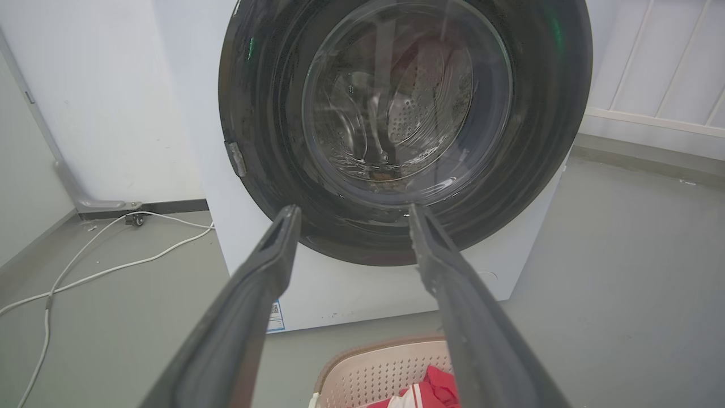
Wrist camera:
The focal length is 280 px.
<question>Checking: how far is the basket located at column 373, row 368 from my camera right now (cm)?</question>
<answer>46.9 cm</answer>
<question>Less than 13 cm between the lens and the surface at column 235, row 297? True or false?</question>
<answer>True</answer>
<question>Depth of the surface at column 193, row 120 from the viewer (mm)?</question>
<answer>366 mm</answer>
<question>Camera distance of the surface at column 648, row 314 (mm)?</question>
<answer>661 mm</answer>
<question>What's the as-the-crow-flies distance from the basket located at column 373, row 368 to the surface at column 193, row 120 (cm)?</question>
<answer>47.7 cm</answer>
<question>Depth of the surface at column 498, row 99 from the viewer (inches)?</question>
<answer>16.4 in</answer>
